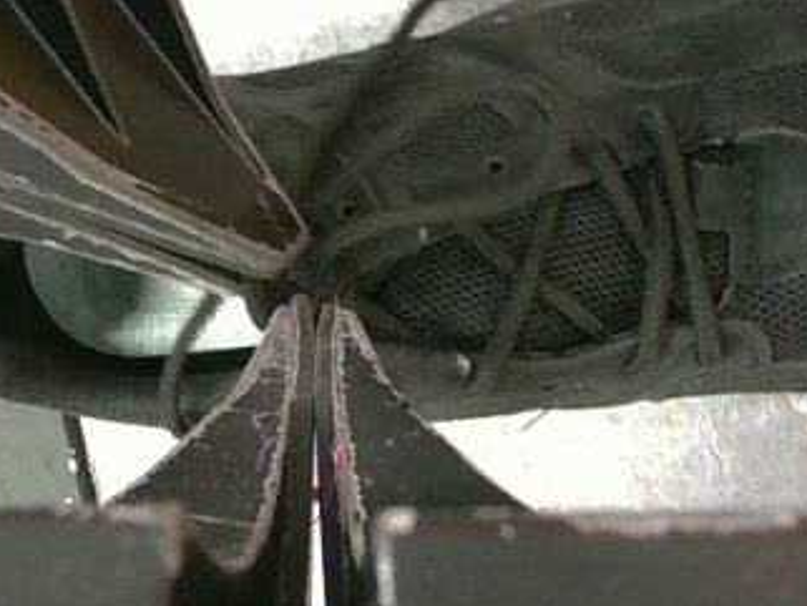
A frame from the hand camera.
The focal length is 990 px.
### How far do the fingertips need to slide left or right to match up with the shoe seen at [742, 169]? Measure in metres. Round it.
right by 0.08 metres

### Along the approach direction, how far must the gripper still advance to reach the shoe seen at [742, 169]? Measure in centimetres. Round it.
about 4 centimetres

